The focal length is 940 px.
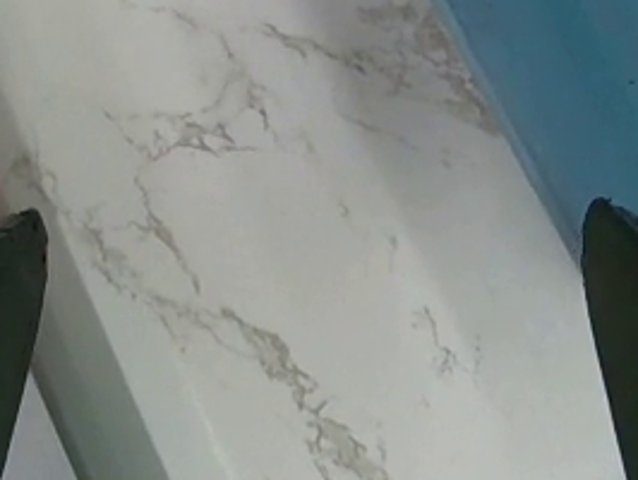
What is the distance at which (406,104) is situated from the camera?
0.24 m

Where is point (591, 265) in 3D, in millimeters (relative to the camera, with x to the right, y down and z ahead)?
(42, 4, 148)

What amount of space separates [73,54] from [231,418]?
11.8 centimetres

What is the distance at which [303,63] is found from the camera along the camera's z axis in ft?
0.82

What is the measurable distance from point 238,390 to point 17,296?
5.79 inches

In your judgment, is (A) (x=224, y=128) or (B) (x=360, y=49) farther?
(A) (x=224, y=128)

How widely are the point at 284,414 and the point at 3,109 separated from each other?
0.420 ft

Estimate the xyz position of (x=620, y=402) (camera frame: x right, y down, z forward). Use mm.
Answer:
(42, 22, 136)

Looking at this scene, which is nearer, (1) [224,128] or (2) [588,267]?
(2) [588,267]

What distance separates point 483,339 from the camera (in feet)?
0.81

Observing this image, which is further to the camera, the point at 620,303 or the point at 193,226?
the point at 193,226

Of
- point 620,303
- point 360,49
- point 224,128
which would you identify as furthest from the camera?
point 224,128

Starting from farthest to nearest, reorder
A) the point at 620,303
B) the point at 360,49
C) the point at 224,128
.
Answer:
the point at 224,128 → the point at 360,49 → the point at 620,303

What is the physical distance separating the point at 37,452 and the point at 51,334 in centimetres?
4.7

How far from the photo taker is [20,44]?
28.6 cm

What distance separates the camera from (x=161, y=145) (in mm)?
273

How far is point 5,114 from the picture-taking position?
293 mm

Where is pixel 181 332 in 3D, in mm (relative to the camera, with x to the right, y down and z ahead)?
(-41, 26, 284)

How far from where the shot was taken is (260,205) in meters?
0.26

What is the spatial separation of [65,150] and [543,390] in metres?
0.15

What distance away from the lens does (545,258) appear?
0.23 metres

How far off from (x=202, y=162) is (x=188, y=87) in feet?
0.07

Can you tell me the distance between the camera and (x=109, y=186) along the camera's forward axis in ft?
0.93
